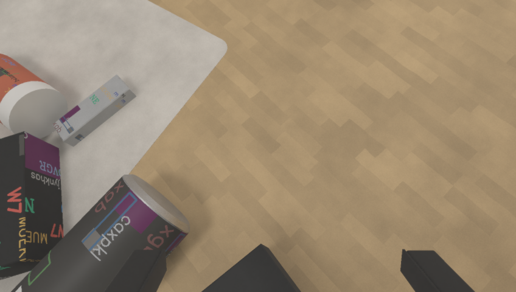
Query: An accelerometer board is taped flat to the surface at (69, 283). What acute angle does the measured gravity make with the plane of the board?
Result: Roughly 77°.
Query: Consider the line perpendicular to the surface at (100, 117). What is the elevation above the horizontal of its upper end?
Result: Roughly 0°.
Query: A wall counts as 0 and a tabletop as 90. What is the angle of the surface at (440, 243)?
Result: Roughly 90°.
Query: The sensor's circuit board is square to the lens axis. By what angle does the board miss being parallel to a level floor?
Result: Roughly 21°.
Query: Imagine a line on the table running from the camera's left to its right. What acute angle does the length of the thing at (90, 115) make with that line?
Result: Roughly 41°.
